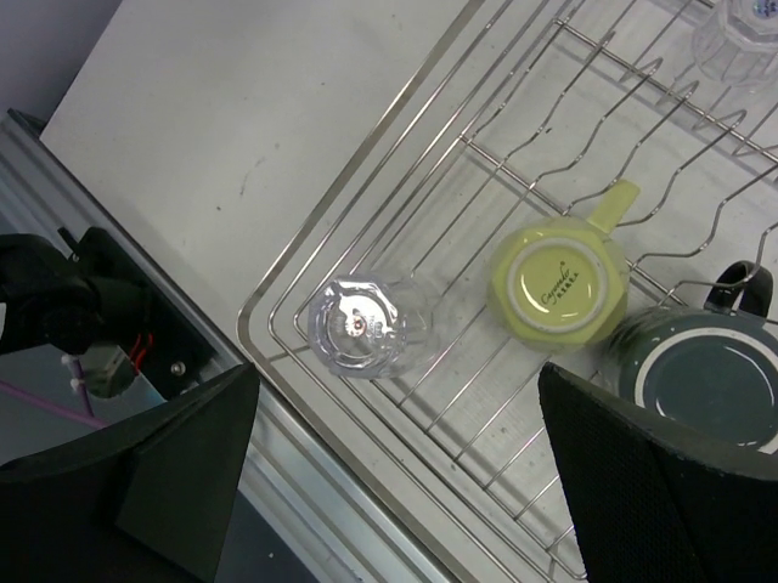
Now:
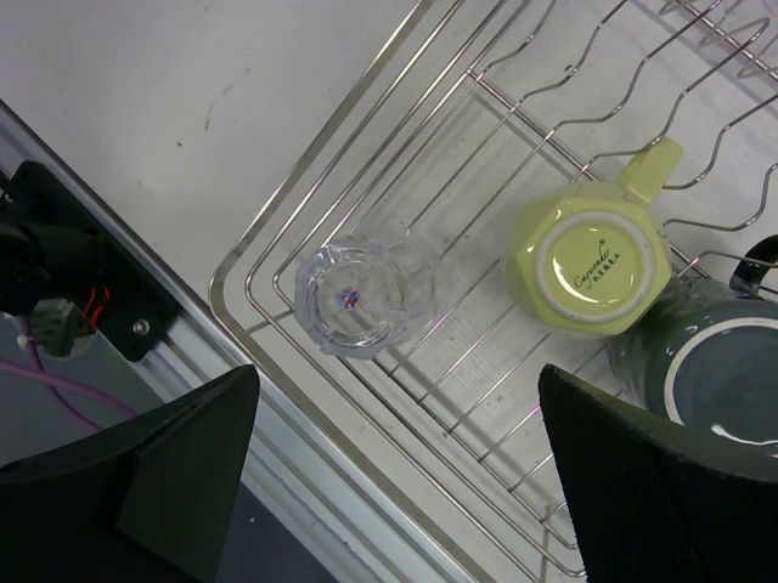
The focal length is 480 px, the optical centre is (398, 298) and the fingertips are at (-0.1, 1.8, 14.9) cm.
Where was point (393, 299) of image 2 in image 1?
[391, 325]
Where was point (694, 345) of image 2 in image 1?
[658, 355]
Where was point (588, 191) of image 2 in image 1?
[556, 224]
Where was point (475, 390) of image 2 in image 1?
[479, 421]
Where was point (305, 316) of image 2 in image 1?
[316, 342]
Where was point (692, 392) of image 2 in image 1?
[660, 399]
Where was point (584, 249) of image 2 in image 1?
[547, 270]
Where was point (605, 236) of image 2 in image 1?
[565, 258]
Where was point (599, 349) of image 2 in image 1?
[592, 375]
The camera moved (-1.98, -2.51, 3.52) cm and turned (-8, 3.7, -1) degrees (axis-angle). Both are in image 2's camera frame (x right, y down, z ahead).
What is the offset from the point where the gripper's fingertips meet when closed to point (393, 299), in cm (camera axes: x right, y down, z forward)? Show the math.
In image 1: (391, 325)
Lens distortion: small
Without the rotation = (391, 325) rotated by (8, -3.7, 1) degrees = (360, 257)
Parallax in y = 257 − 299 = -42 px
Pixels from centre = 257 − 298 = -41 px
Depth = (focal length × move down − pixels from centre × move ahead) / parallax = (480 × (-2.51) − (-41) × 3.52) / (-42) = (-1204.8 − (-144.32)) / (-42) = -1060.48 / (-42) = 25.2 cm
Right of the camera = (x − centre x) × depth / focal length = (393 − 398) × 25.2 / 480 = -0.3 cm
Down from the camera = (y − centre y) × depth / focal length = (299 − 298) × 25.2 / 480 = 0.1 cm
Offset = (right, down, depth) − fingertips = (-0.3, 0.1, 25.2) − (-0.1, 1.8, 14.9) = (-0.2, -1.7, 10.3) cm
Between the fingers? no
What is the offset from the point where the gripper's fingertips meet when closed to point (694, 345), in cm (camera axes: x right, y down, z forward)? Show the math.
In image 1: (658, 355)
Lens distortion: small
Without the rotation = (658, 355) rotated by (8, -3.7, 1) degrees = (617, 291)
Parallax in x = 617 − 694 = -77 px
Pixels from centre = 617 − 398 = 219 px
Depth = (focal length × move right − pixels from centre × move ahead) / parallax = (480 × (-1.98) − 219 × 3.52) / (-77) = (-950.4 − 770.88) / (-77) = -1721.28 / (-77) = 22.4 cm
Right of the camera ≈ 14.1 cm
Down from the camera ≈ 2.2 cm
Offset = (right, down, depth) − fingertips = (14.1, 2.2, 22.4) − (-0.1, 1.8, 14.9) = (14.2, 0.4, 7.5) cm
Between the fingers? no
